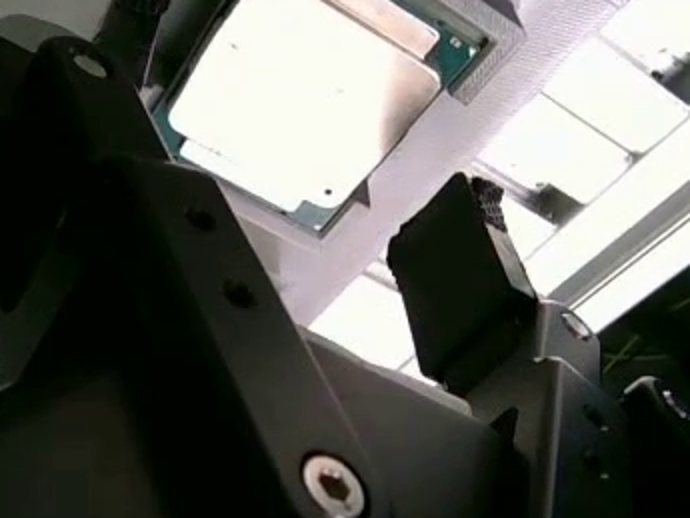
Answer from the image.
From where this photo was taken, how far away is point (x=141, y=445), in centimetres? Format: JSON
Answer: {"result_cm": 7.3}
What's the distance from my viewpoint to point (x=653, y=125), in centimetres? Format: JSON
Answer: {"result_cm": 19.0}
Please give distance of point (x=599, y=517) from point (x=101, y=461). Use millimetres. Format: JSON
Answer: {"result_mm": 56}
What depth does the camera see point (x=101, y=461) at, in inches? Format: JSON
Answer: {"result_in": 2.7}
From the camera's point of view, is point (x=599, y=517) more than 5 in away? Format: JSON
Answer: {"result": false}
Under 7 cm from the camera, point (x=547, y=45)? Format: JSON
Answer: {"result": false}
